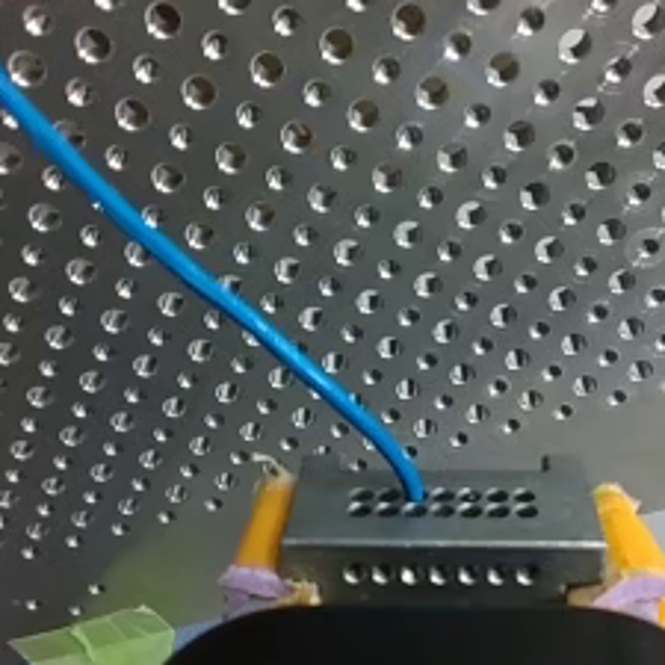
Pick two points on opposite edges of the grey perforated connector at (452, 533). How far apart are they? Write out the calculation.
Real size ≈ 4.1 cm
Edge pixels: (282, 536), (601, 532)
Apparent size = √((601 - 282)² + (536 - 532)²) = 319 px
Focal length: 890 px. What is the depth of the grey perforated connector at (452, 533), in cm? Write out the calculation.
Distance from the camera = focal length · real size / apparent size = 890 · 4.1 / 319 = 11.4 cm
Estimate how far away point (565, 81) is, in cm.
24.7
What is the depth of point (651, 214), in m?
0.275
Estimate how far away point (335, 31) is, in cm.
23.5
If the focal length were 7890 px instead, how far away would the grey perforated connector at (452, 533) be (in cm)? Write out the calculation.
Distance from the camera = focal length · real size / apparent size = 7890 · 4.1 / 319 = 101.4 cm
